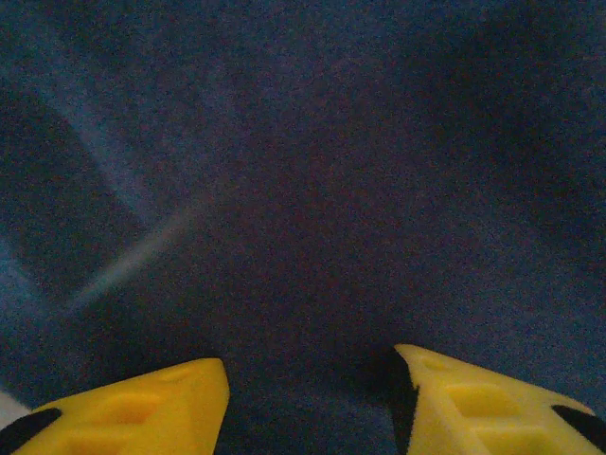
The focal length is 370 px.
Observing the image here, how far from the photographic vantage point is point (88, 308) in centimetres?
8.7

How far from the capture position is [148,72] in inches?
3.01

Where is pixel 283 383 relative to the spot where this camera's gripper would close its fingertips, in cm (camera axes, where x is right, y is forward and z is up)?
(-0.5, 0.3, -0.6)

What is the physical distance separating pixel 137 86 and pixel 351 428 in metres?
0.101

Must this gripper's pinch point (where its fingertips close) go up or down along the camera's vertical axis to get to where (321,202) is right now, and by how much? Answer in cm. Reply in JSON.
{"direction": "up", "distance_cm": 4.1}

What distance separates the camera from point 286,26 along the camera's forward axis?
76 mm

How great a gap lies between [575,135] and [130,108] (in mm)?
103

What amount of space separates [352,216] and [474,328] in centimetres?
4.7

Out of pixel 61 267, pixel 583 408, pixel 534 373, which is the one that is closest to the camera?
pixel 583 408

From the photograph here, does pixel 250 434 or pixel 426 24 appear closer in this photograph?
pixel 426 24

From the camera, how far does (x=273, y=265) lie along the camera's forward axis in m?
0.088

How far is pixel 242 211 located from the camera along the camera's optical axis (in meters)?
0.084

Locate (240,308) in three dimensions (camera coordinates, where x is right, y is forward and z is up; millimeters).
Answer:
(-14, 90, -19)

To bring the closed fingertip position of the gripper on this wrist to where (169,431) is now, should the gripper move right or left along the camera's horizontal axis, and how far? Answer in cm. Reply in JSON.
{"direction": "left", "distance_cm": 2.3}

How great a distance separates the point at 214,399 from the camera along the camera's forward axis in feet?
0.284

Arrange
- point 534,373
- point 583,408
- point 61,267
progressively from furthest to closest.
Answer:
point 534,373, point 61,267, point 583,408

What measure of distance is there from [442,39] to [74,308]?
10.4 cm

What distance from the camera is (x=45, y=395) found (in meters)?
0.091

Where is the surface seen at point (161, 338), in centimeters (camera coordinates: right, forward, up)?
(-3.3, 9.0, -2.7)

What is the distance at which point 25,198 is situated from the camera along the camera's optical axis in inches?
3.14

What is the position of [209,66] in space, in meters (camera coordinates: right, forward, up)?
(-0.018, 0.076, 0.033)

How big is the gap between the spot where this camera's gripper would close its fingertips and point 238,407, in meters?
0.021

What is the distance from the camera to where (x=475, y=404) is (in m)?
0.071

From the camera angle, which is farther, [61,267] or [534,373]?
[534,373]

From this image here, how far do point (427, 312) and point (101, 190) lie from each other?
0.273 ft
